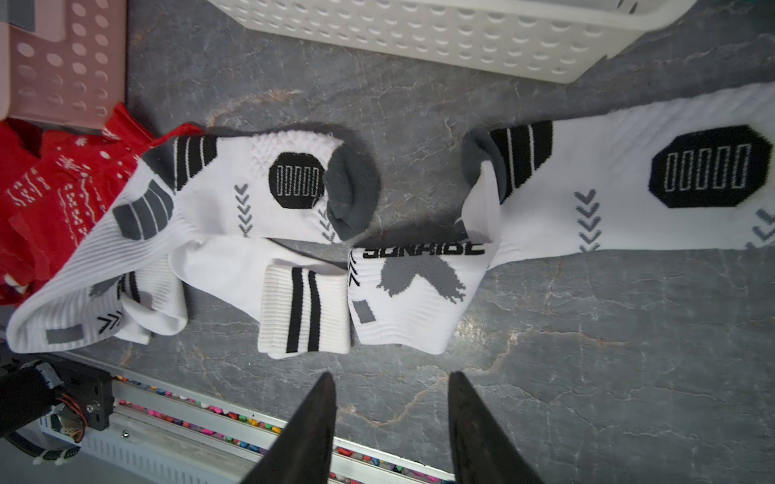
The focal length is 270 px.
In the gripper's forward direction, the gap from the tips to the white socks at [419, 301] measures 90 millimetres.
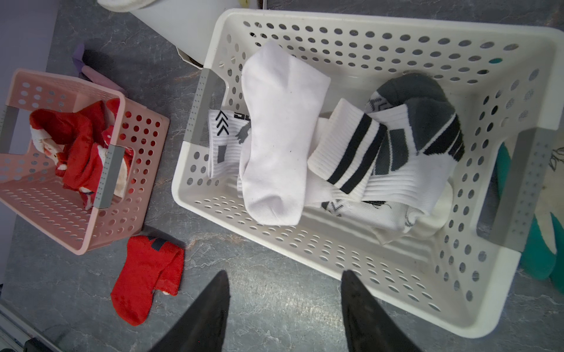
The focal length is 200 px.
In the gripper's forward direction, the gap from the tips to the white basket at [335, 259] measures 69 millimetres.
